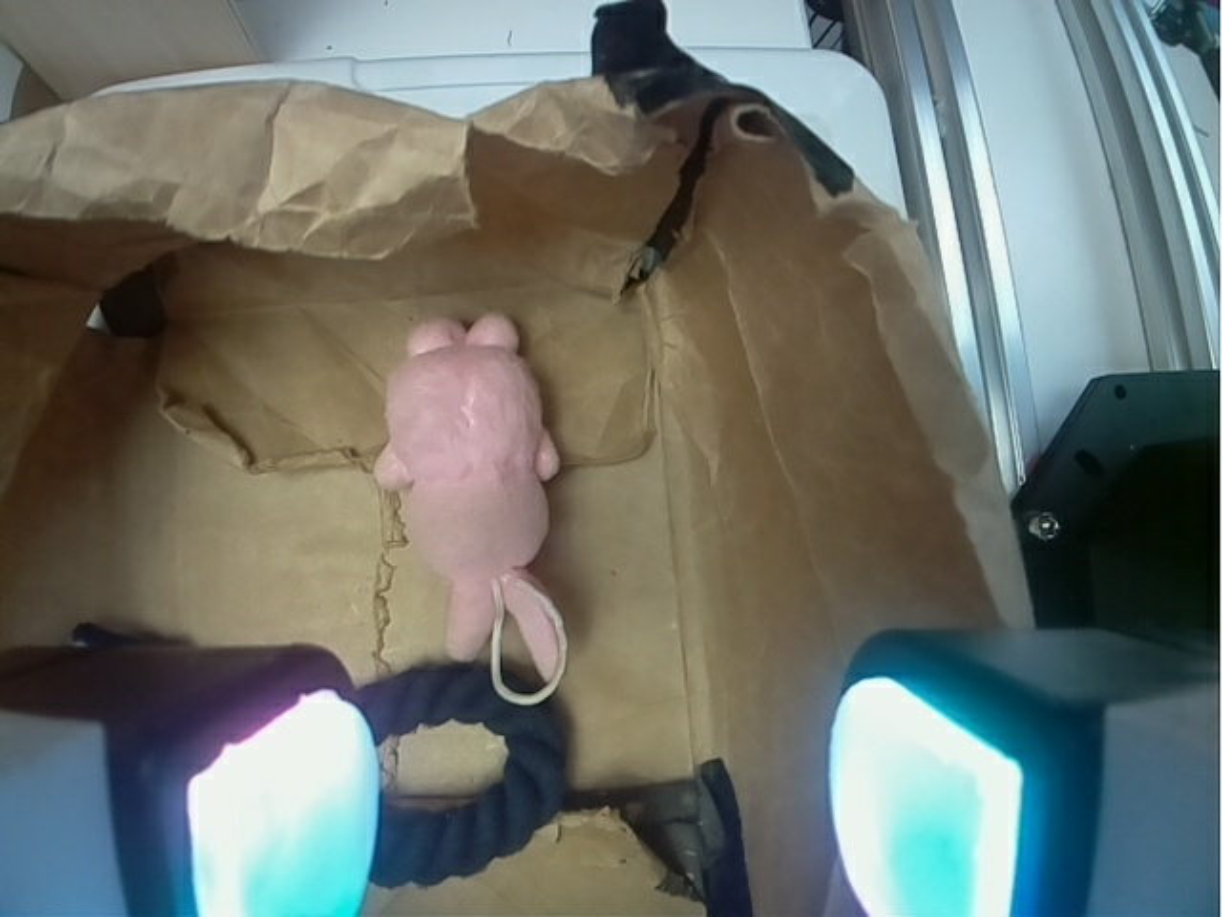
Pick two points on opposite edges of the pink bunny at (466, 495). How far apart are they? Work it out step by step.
True span ≈ 9.3 cm
Endpoints: (466, 327), (466, 660)
Span in the image = 660 - 327 = 333 px
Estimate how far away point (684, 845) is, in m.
0.174
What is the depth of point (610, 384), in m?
0.196
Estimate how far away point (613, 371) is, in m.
0.196
